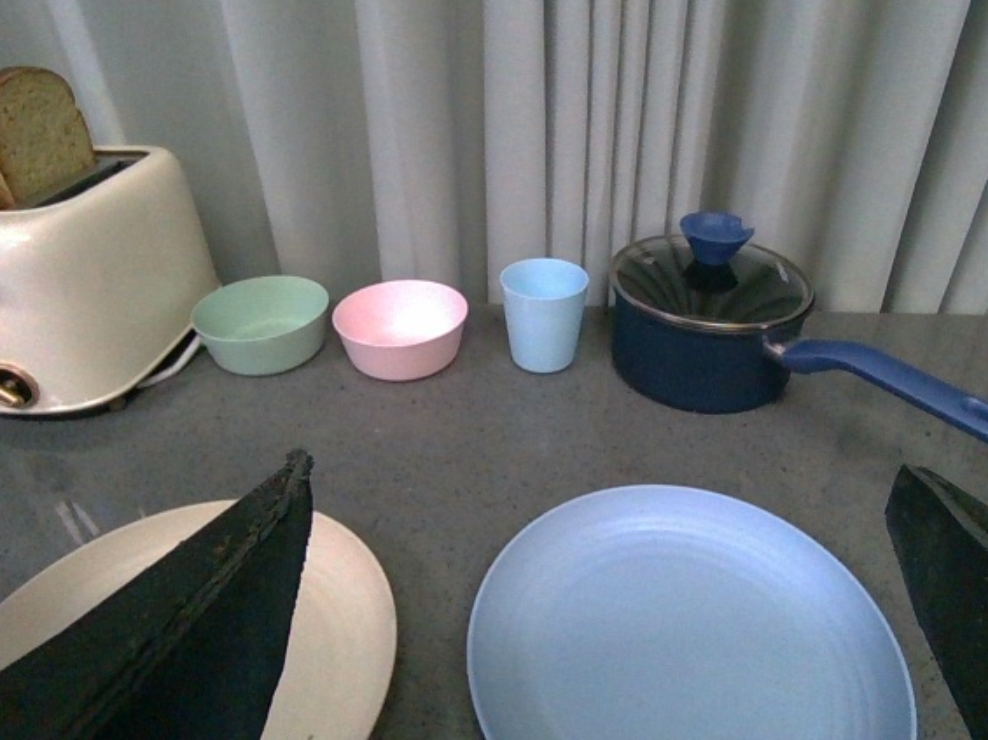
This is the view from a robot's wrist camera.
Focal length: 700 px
Q1. Vertical direction only, in the image: which way is the long handle from the light blue plate seen at x=686, y=625, up or down? Answer in JSON.
A1. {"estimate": "up"}

Q2. Would the fingertips undershoot the level of the long handle were the gripper moved 530 mm forward along its axis? Answer in JSON.
A2. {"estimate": false}

Q3. To get to the cream plate seen at x=336, y=618, must the light blue plate seen at x=686, y=625 move right or left in the picture? Answer in JSON.
A3. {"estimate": "left"}

Q4. Determine whether the long handle must be displaced right or left in the image frame to align with the gripper. Answer in JSON.
A4. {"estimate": "left"}

Q5. On screen, must the cream plate seen at x=336, y=618 move down or up to reach the long handle? Answer in JSON.
A5. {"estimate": "up"}

